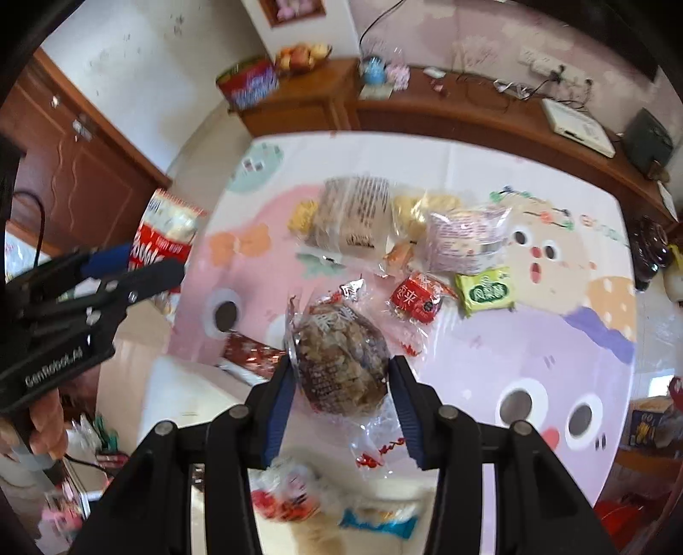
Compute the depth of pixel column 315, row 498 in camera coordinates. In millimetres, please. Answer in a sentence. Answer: From the lens, pixel column 315, row 498 is about 193 millimetres away.
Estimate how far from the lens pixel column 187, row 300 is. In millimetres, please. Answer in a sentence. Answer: In camera coordinates, pixel column 187, row 300 has a depth of 342 millimetres.
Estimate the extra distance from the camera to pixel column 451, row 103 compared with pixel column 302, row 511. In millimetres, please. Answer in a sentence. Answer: Relative to pixel column 302, row 511, pixel column 451, row 103 is further back by 557 millimetres.
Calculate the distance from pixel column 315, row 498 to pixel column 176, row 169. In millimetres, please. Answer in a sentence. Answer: The 3D distance between pixel column 315, row 498 and pixel column 176, row 169 comes to 2246 millimetres.
